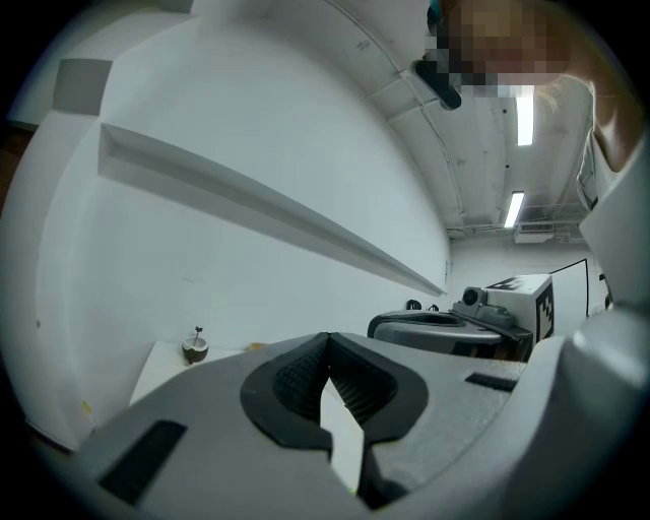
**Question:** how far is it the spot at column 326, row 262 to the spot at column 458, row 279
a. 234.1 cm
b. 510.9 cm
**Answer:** b. 510.9 cm

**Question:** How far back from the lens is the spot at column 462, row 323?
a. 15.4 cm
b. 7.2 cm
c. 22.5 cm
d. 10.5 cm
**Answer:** d. 10.5 cm

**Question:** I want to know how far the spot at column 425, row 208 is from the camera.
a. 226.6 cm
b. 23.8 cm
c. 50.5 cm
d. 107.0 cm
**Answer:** a. 226.6 cm

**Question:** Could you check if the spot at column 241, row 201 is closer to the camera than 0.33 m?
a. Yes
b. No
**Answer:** b. No

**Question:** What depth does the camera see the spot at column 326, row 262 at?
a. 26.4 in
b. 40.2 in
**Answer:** b. 40.2 in

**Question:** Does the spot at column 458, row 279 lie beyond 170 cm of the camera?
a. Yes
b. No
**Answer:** a. Yes

